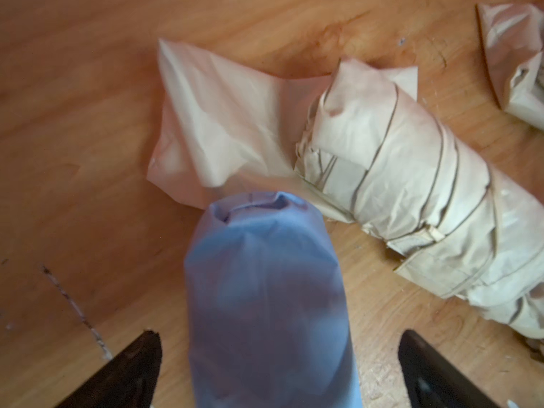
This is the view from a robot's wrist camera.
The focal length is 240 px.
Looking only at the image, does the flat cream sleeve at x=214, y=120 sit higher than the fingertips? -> Yes.
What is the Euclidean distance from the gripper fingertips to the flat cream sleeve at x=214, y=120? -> 8.4 centimetres.
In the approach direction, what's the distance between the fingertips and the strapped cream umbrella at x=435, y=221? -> 3.6 centimetres.
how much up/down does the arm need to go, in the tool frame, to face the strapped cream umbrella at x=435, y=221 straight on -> 3.1 centimetres up.
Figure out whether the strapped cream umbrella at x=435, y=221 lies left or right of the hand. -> Right.
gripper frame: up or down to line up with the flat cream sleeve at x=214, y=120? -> Up.
